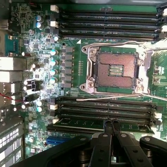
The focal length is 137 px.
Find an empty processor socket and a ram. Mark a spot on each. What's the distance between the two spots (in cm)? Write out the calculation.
Empty processor socket: at (114, 69), depth ≈ 19.8 cm
Ram: at (79, 122), depth ≈ 19.5 cm
Gap in the image plane ≈ 9.0 cm
Depth gap = 19.8 - 19.5 = 0.3 cm
Total distance = √(gap in the image plane² + depth gap²) = √(9.0² + 0.3²) = 9.0 cm
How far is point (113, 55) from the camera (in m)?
0.196
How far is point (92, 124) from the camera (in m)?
0.191
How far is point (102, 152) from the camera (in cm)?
8.2
